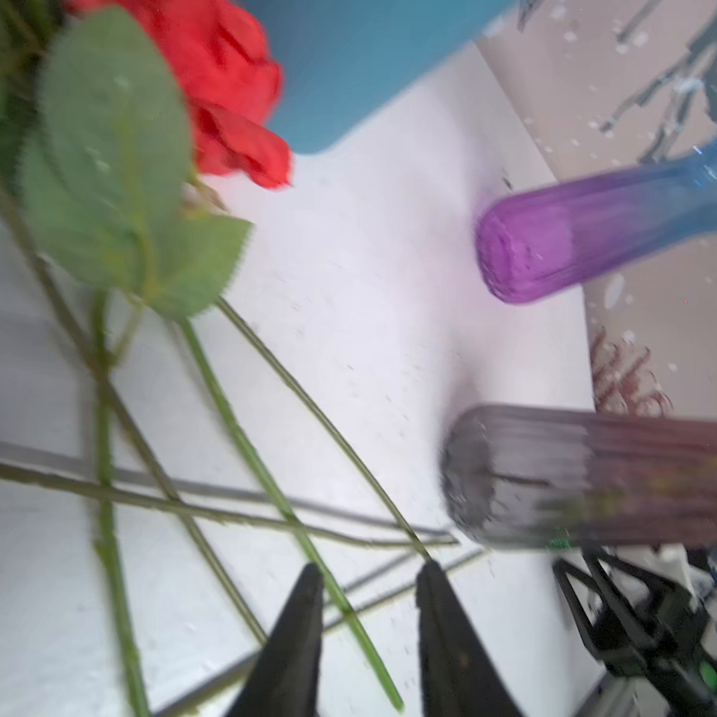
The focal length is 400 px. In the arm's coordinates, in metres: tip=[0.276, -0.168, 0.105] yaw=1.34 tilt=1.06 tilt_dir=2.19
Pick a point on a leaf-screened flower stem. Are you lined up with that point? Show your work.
Leaf-screened flower stem: at (214, 386)
Spot straight below the gripper: (173, 537)
Gap right in the picture ≈ 0.008 m
Gap up in the picture ≈ 0.054 m
Picture right, in the arm's axes = (cos(yaw), sin(yaw)) = (cos(1.34), sin(1.34)) = (0.229, 0.973)
Picture up, in the arm's axes = (-sin(yaw), cos(yaw)) = (-0.973, 0.229)
Move = gap right × picture right + gap up × picture up = 0.008 × (0.229, 0.973) + 0.054 × (-0.973, 0.229) = (-0.051, 0.020) m
Goal = tip + move = (0.276, -0.168) + (-0.051, 0.020) = (0.225, -0.148) m
Length of the move = √((-0.051)² + 0.020²) = 0.055 m
Lined up (within 0.02 m)? 0.055 ≥ 0.02, so no
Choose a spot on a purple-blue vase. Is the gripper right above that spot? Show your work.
Purple-blue vase: at (557, 235)
Spot straight below the gripper: (173, 537)
Gap right in the picture ≈ 0.284 m
Gap up in the picture ≈ 0.211 m
Picture right, in the arm's axes = (cos(yaw), sin(yaw)) = (cos(1.34), sin(1.34)) = (0.229, 0.973)
Picture up, in the arm's axes = (-sin(yaw), cos(yaw)) = (-0.973, 0.229)
Move = gap right × picture right + gap up × picture up = 0.284 × (0.229, 0.973) + 0.211 × (-0.973, 0.229) = (-0.140, 0.325) m
Goal = tip + move = (0.276, -0.168) + (-0.140, 0.325) = (0.136, 0.157) m
Length of the move = √((-0.140)² + 0.325²) = 0.354 m
Lined up (within 0.02 m)? 0.354 ≥ 0.02, so no
